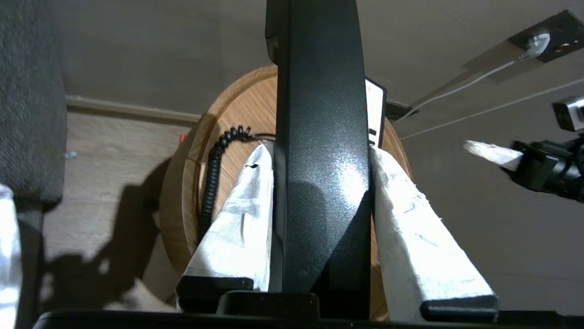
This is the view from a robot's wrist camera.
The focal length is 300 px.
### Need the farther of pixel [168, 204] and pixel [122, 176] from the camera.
Pixel [122, 176]

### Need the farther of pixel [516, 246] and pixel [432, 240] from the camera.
Pixel [516, 246]

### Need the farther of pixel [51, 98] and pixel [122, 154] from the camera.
Pixel [122, 154]

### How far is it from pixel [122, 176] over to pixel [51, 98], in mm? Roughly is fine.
Approx. 357 millimeters

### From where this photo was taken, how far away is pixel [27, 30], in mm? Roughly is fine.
Approx. 317 millimeters

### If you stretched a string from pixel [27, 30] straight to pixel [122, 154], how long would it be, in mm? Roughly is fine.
Approx. 516 millimeters

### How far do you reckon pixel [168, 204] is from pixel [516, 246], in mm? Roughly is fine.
Approx. 987 millimeters

